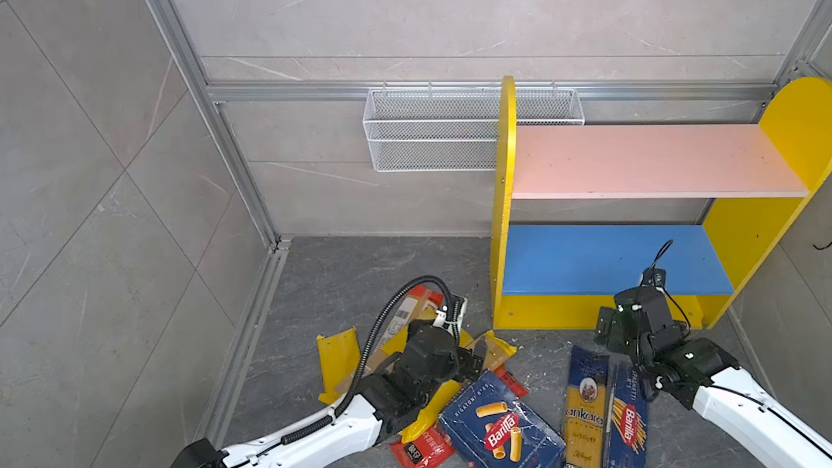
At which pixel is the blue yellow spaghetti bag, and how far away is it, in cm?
(585, 394), 90.9 cm
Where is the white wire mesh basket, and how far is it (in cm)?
(436, 136), 89.8 cm
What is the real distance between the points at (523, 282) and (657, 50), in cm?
53.2
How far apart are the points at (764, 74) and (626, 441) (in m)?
0.80
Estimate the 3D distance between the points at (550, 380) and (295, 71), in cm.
83.0
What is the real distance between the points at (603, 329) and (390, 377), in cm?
36.5
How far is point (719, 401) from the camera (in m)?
0.52
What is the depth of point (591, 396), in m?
0.91
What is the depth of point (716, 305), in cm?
96.8
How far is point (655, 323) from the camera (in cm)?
60.0
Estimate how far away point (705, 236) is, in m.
1.04
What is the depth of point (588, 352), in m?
0.99
